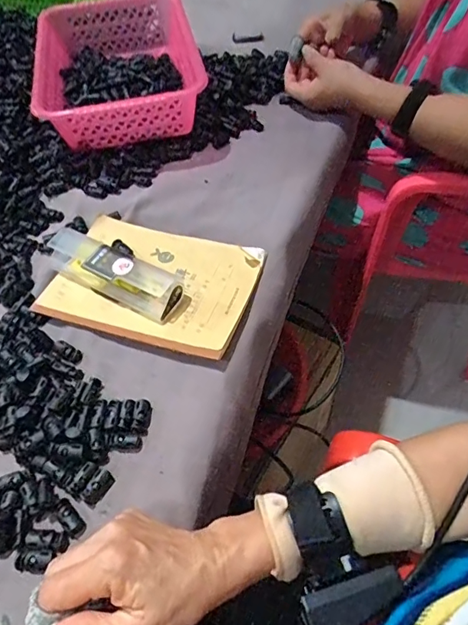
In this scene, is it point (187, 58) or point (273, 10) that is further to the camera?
point (273, 10)

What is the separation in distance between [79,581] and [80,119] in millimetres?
488

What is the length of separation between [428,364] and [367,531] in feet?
2.826

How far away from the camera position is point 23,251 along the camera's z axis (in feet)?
1.749

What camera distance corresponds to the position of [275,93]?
0.684 metres

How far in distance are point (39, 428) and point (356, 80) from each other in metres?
0.569

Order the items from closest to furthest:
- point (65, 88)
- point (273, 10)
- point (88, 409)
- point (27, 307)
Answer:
point (88, 409), point (27, 307), point (65, 88), point (273, 10)

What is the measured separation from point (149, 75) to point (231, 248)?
29.1cm

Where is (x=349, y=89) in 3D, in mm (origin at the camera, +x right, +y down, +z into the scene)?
(160, -308, 634)

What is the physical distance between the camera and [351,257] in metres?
0.800

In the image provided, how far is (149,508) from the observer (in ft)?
1.177

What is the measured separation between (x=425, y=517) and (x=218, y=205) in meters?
0.386

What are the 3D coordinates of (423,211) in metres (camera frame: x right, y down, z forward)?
(0.283, -0.151, 0.690)

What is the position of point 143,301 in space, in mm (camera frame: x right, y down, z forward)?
(-91, -11, 461)

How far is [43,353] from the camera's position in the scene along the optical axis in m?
0.438

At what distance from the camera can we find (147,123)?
0.580 m

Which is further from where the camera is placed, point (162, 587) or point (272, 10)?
point (272, 10)

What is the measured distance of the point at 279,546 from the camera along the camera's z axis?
0.993ft

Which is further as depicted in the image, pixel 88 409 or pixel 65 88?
pixel 65 88

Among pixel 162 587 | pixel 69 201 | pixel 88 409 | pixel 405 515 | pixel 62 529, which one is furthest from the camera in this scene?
pixel 69 201

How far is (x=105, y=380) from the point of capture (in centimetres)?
42.8

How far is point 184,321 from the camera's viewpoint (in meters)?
0.453

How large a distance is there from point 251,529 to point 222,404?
117mm
